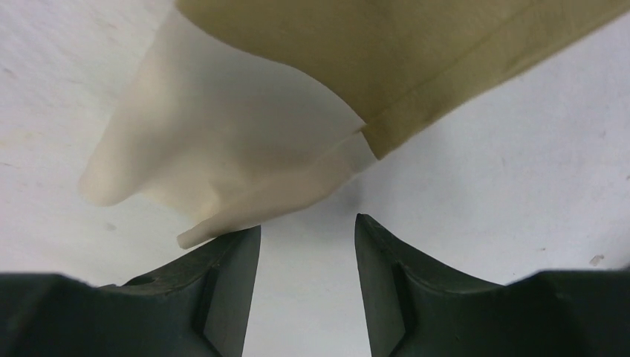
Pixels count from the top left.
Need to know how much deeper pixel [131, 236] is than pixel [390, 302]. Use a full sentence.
The camera's distance to pixel [131, 236] is greater than its distance to pixel [390, 302] by 7.0 cm.

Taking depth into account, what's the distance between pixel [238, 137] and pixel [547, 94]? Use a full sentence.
The Euclidean distance from pixel [238, 137] to pixel [547, 94] measures 11.1 cm.

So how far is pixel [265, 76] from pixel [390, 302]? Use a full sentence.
A string stretched from pixel [265, 76] to pixel [390, 302] would measure 7.2 cm.

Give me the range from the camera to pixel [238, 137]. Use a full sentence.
Measured from the camera, pixel [238, 137] is 11.3 cm away.

